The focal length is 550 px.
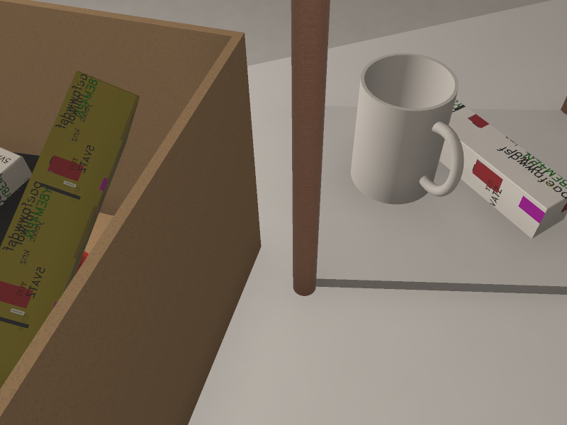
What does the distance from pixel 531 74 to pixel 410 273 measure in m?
0.358

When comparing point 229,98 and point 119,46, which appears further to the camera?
point 119,46

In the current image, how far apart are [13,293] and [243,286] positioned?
0.233 meters

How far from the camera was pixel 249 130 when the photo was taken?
399 mm

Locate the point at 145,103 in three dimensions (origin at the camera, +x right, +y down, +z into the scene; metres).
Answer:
(-0.102, -0.080, 0.409)

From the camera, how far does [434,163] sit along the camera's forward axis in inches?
19.93

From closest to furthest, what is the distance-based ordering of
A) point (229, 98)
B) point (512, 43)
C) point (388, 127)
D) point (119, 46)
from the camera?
point (229, 98), point (119, 46), point (388, 127), point (512, 43)

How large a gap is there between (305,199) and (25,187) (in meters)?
0.189

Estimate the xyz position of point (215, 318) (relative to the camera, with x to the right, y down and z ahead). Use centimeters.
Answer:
(-5.1, 8.0, 41.6)

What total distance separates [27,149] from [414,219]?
0.357m

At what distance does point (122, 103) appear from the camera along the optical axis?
0.303 meters

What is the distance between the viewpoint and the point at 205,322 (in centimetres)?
39.4

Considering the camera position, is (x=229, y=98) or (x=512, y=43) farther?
(x=512, y=43)

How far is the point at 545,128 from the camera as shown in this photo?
59.5 cm

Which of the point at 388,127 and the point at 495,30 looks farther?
the point at 495,30

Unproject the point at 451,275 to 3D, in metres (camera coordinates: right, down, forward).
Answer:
(0.143, 0.054, 0.473)

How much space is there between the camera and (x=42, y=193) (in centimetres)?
28.1

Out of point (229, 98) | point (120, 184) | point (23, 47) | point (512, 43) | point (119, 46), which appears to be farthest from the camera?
point (512, 43)

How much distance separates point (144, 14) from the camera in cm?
212.1

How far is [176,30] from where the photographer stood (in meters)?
0.352

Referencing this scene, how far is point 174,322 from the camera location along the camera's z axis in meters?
0.334

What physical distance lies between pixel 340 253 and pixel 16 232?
0.934 ft

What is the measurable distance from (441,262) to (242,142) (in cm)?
21.2
